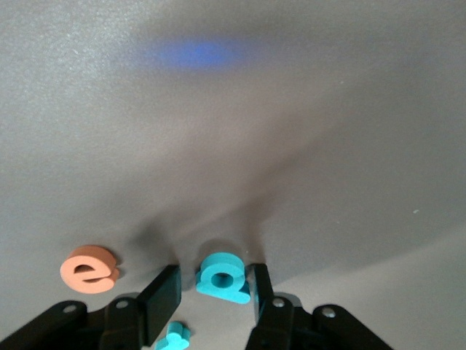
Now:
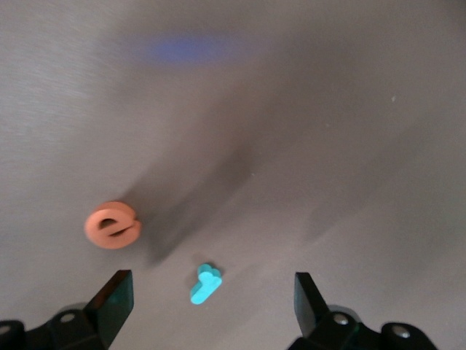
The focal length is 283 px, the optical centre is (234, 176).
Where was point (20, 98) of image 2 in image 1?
[22, 132]
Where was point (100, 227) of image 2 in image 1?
[76, 271]
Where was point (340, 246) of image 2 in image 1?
hidden
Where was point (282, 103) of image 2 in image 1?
[295, 192]
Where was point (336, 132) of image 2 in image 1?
[345, 231]
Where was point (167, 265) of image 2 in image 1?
hidden
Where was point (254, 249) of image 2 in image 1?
[231, 319]
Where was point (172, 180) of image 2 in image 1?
[161, 240]
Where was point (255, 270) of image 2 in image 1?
[226, 339]
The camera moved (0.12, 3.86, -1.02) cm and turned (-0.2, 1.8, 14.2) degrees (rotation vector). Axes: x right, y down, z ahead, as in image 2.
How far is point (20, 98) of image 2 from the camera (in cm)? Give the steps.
Same point in image 1: (22, 132)
Lens distortion: small
With the camera's turn undone = (22, 132) rotated by (0.2, -1.8, -14.2) degrees = (3, 186)
Parallax in y = 186 - 98 = 88 px
Pixels from centre = 186 - 176 = 10 px
Depth = (focal length * move down - pixels from centre * move ahead) / parallax = (283 * 3.86 - 10 * (-1.02)) / 88 = (1092.38 - (-10.2)) / 88 = 1102.58 / 88 = 12.5 cm
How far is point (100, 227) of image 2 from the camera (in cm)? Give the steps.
Same point in image 1: (76, 271)
Lens distortion: small
With the camera's turn undone = (76, 271) rotated by (0.2, -1.8, -14.2) degrees = (93, 309)
Parallax in y = 309 - 227 = 82 px
Pixels from centre = 309 - 176 = 133 px
Depth = (focal length * move down - pixels from centre * move ahead) / parallax = (283 * 3.86 - 133 * (-1.02)) / 82 = (1092.38 - (-135.66)) / 82 = 1228.04 / 82 = 15.0 cm
